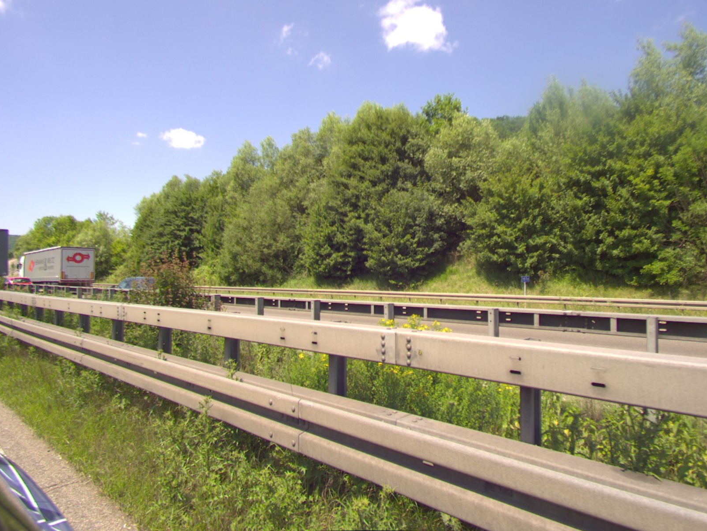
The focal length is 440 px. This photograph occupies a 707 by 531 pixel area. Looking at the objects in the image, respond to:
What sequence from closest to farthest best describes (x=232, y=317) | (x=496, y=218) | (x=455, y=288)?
(x=232, y=317) < (x=496, y=218) < (x=455, y=288)

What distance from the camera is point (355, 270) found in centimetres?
3369

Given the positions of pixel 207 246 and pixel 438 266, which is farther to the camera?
pixel 207 246

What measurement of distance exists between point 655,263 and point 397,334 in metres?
14.6

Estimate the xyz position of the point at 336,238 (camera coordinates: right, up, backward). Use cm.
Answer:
(-121, 194, -3297)

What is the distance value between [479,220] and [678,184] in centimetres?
931

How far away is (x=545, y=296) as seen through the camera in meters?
22.1

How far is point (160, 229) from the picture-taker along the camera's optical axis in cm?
5290

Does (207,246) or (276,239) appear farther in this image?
(207,246)

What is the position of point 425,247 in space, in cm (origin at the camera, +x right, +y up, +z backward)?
(478, 117, -2887)

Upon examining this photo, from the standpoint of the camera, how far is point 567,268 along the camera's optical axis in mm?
23635

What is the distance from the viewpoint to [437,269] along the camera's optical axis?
30016 millimetres

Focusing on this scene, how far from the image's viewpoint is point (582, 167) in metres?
23.0

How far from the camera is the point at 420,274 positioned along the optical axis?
28990 mm

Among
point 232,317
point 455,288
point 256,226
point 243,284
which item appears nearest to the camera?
point 232,317

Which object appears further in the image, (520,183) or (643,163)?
(520,183)

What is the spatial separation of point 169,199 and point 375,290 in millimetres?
36676

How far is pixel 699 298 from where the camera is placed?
58.4ft

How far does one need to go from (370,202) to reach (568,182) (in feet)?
43.1

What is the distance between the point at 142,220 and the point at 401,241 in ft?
167

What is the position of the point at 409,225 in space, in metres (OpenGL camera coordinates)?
(3.63, 2.52, -28.45)

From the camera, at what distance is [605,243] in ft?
69.6

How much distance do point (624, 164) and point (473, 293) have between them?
9.82m
